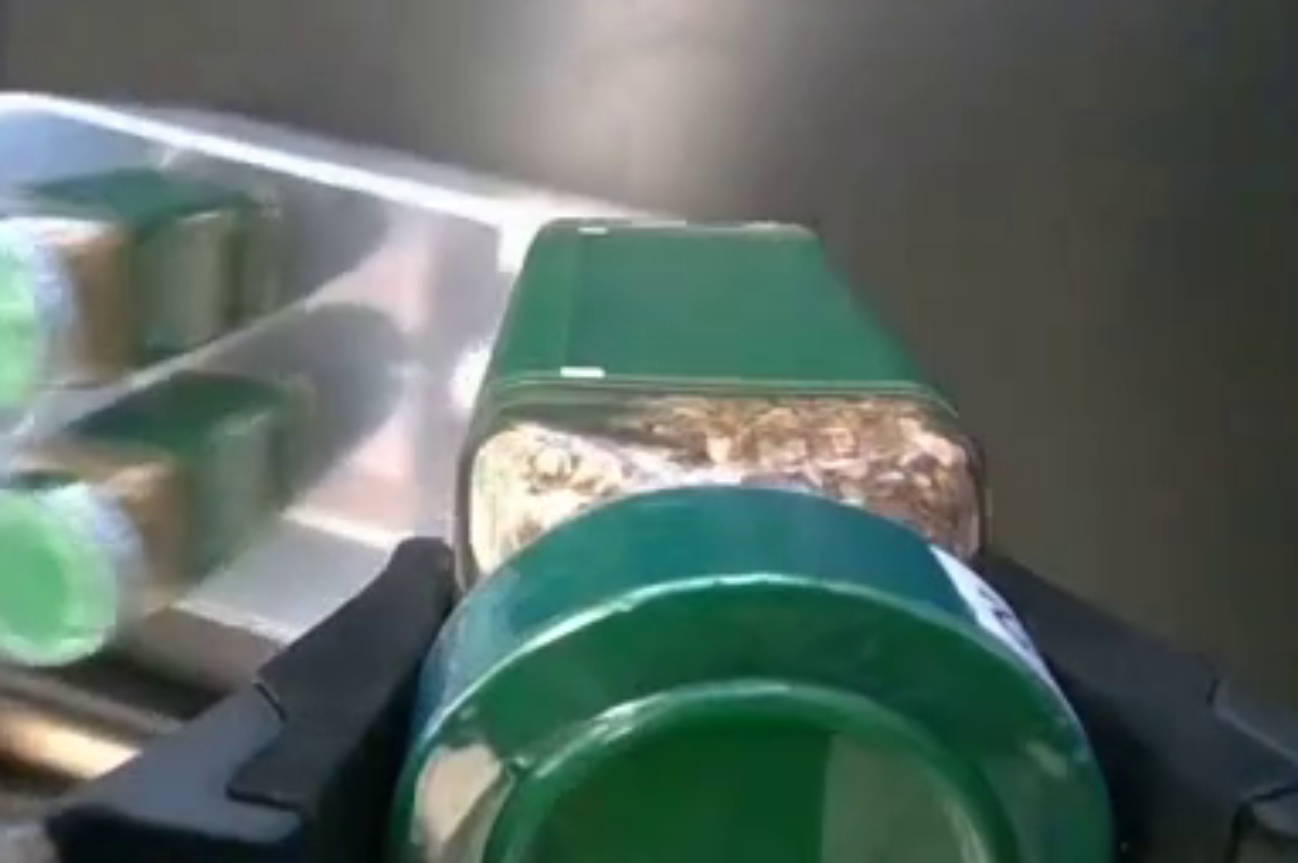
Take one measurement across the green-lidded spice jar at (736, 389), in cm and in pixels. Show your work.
Real size ~ 3.8 cm
Opposite edges: (481, 400), (926, 382)
Size in the image = sqrt((926 - 481)**2 + (400 - 382)**2) = 445 px
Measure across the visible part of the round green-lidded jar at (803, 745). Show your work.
Real size ~ 4.0 cm
Opposite edges: (412, 745), (1085, 745)
Size in the image = 1085 - 412 = 673 px
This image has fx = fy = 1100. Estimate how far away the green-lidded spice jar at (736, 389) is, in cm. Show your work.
Depth = focal length * real size / size in the image = 1100 * 3.8 / 445 = 9.4 cm
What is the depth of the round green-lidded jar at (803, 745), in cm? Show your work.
Depth = focal length * real size / size in the image = 1100 * 4.0 / 673 = 6.5 cm
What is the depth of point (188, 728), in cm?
6.8
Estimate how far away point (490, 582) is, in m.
0.075
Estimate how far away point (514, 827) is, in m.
0.065
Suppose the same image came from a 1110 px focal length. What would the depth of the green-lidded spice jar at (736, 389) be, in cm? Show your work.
Depth = focal length * real size / size in the image = 1110 * 3.8 / 445 = 9.5 cm
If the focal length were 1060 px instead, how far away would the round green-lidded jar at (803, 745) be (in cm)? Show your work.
Depth = focal length * real size / size in the image = 1060 * 4.0 / 673 = 6.3 cm
